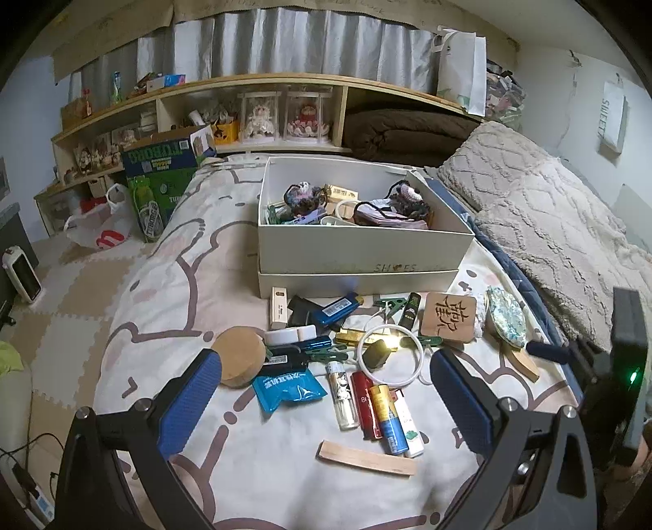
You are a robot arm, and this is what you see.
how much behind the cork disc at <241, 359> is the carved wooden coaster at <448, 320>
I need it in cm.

7.1 centimeters

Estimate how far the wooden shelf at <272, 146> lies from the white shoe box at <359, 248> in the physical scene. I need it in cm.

72.6 centimeters

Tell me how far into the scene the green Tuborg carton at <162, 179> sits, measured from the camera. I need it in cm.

61.6 centimeters

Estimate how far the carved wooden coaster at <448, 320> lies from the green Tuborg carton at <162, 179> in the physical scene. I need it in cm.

82.3 centimeters

